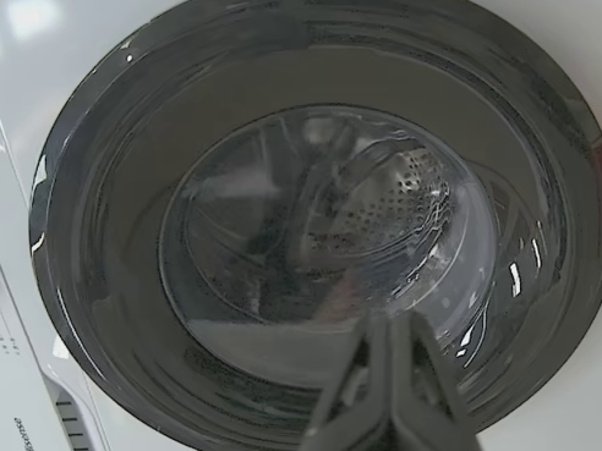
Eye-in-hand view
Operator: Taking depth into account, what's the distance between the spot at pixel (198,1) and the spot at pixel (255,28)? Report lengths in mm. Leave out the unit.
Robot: 40
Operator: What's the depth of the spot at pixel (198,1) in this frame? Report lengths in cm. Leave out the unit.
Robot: 41
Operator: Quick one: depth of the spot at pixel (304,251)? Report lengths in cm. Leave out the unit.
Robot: 59
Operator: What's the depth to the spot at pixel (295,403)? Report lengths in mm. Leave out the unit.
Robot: 608
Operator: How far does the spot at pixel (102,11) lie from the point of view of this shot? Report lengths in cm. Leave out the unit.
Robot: 45
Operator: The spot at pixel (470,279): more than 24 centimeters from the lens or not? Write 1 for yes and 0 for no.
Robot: 1
